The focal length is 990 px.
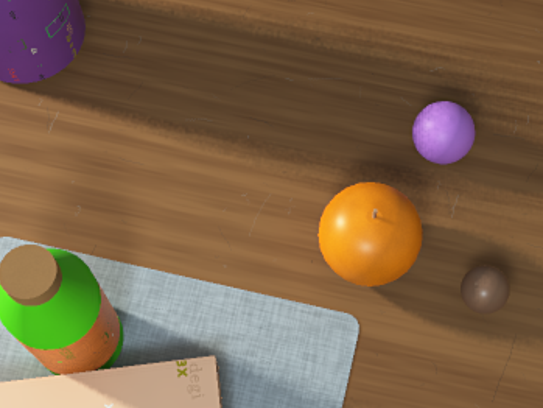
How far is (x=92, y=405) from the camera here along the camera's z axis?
0.600m

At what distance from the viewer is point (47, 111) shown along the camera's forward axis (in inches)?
27.98

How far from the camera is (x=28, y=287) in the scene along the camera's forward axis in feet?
1.694

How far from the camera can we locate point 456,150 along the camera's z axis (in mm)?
659
